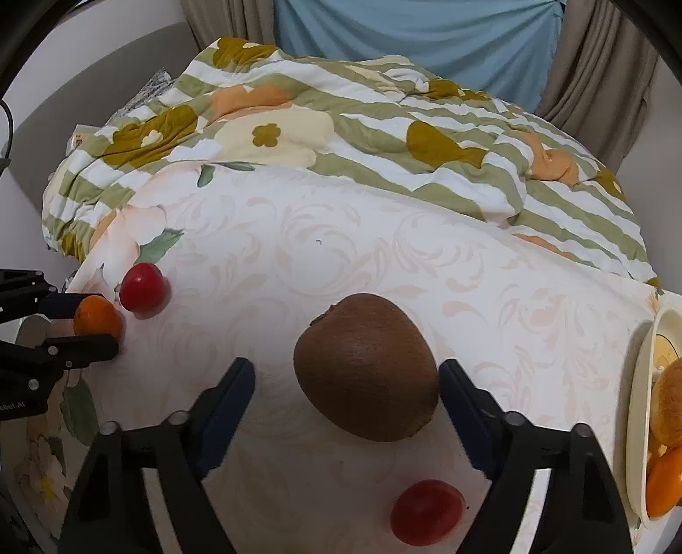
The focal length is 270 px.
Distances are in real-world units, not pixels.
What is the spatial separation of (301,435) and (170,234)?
0.17 meters

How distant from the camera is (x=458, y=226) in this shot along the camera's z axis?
17.3 centimetres

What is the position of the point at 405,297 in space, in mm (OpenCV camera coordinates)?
(35, 11, 146)

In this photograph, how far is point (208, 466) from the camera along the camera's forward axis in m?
0.06

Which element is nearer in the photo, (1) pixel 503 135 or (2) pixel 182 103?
(1) pixel 503 135

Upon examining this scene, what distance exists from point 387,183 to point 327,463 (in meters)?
0.45

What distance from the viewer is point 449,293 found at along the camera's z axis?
0.481 feet

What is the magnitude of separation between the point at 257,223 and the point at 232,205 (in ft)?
0.10

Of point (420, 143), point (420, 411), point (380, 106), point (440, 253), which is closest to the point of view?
point (420, 411)

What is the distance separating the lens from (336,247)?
0.16 meters

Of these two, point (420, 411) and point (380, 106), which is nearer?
point (420, 411)

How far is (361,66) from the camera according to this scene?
0.78m

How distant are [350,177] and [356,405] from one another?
42.7 cm

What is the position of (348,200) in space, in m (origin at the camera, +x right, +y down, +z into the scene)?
(0.005, -0.054, 0.186)

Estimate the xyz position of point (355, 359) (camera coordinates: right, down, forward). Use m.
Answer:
(0.005, 0.029, 0.091)

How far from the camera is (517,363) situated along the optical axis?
12.3 centimetres

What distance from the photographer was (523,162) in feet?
1.50

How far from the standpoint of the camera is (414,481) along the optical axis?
96mm

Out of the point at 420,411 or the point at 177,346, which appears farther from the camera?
the point at 177,346

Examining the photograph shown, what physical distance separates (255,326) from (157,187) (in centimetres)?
19.0

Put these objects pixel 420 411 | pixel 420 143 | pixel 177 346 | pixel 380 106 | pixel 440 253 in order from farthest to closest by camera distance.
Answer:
1. pixel 380 106
2. pixel 420 143
3. pixel 440 253
4. pixel 177 346
5. pixel 420 411

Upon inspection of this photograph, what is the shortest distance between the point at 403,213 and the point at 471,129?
0.60 metres

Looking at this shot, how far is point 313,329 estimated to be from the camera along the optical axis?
10.5cm
